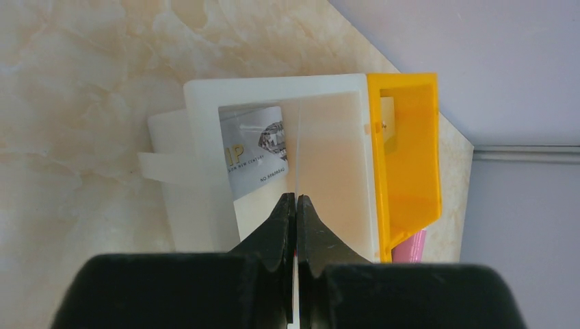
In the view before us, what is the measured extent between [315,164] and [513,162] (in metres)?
0.596

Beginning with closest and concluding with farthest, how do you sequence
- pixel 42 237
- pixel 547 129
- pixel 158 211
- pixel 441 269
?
pixel 441 269 → pixel 42 237 → pixel 158 211 → pixel 547 129

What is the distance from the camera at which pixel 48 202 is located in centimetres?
14.1

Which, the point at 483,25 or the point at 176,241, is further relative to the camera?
the point at 483,25

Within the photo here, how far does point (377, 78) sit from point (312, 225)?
0.134m

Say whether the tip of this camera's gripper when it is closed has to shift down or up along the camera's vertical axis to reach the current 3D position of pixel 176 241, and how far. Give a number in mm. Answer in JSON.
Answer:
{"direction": "down", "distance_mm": 28}

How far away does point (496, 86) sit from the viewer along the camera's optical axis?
1.256ft

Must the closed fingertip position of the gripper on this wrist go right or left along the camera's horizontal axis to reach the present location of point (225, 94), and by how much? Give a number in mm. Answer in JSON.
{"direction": "left", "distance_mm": 28}

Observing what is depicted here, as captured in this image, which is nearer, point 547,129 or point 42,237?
point 42,237

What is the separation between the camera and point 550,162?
0.573m

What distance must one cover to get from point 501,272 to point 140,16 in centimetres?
72.4

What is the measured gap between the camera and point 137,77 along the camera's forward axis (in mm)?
166

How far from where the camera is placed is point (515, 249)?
1.914ft

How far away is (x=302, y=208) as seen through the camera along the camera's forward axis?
0.120 meters

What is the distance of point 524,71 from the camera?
33.5 cm

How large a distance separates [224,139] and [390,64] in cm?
25.7

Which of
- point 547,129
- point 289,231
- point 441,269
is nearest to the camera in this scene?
point 441,269

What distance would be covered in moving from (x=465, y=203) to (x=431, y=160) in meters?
0.408

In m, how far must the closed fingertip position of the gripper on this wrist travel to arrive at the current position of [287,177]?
0.094

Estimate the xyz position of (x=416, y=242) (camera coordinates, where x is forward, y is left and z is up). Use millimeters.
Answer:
(366, -152, -96)

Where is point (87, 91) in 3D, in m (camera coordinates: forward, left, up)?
(0.150, 0.106, 0.037)

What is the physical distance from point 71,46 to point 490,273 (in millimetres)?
187

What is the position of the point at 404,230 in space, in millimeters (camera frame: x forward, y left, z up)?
(311, -116, -69)

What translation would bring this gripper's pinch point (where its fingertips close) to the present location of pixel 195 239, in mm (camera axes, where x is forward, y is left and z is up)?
(14, 55, -22)

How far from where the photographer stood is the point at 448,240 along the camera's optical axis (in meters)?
0.548

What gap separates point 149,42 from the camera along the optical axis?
6.66 inches
